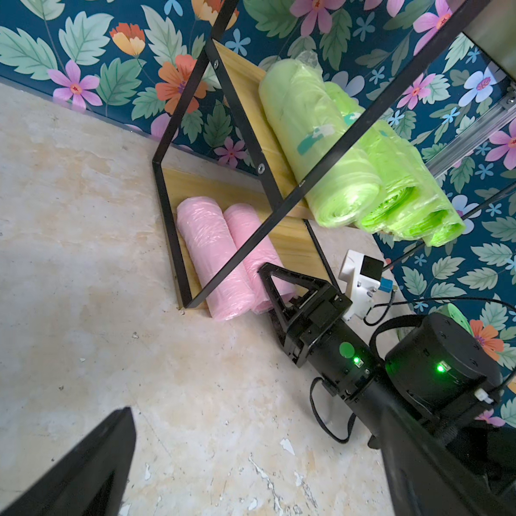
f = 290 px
1. If you spun the picture half a turn, which of the pale pink roll at pixel [201, 222] or the light green roll at pixel [304, 115] would sit higher in the frame?
the pale pink roll
2. Would 'it's to the left of the pale pink roll at pixel [201, 222]' be a correct hint for locating the light green roll at pixel [304, 115] in this photo?
no
3. With y measured upward from the image's bottom edge, which of the light green roll at pixel [304, 115] or the pale pink roll at pixel [201, 222] comes first when sorting by y ascending?
the pale pink roll
4. To make the light green roll at pixel [304, 115]'s bounding box enclose the pale pink roll at pixel [201, 222] as well, do you extend it on the left or right side?
left
